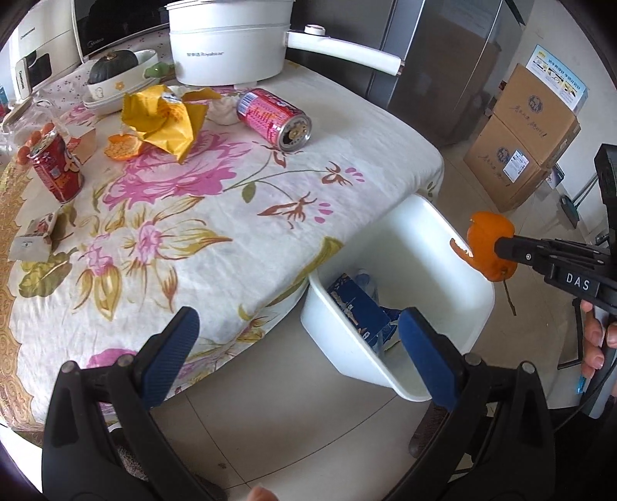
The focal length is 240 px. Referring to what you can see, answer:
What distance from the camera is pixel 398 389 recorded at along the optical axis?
18.5 centimetres

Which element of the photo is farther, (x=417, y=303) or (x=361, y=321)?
(x=417, y=303)

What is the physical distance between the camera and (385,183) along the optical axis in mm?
247

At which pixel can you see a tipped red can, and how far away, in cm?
[274, 116], 21.8 cm

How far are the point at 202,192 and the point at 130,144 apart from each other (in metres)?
0.130

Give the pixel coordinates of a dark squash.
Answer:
(116, 66)

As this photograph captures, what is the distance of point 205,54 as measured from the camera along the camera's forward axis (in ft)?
0.853

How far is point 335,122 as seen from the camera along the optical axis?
303mm

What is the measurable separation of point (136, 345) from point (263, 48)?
424mm

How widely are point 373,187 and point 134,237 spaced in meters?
0.245

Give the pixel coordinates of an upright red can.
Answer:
(58, 170)

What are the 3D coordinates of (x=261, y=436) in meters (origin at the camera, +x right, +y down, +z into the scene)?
(-0.071, 0.375, 0.340)

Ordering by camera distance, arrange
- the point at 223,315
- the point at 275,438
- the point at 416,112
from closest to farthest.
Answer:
the point at 223,315
the point at 275,438
the point at 416,112

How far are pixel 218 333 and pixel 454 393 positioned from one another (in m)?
0.158

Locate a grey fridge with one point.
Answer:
(444, 58)

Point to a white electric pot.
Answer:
(231, 46)

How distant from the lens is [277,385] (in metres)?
0.396

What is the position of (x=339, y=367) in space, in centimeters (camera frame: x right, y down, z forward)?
(7.8, 23.8, 40.3)

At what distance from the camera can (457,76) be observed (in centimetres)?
45.0

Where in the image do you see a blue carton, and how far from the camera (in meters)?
[359, 305], 0.378 meters

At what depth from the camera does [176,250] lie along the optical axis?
0.179 m

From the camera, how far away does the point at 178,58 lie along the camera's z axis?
0.273 m

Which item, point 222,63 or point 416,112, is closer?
point 222,63
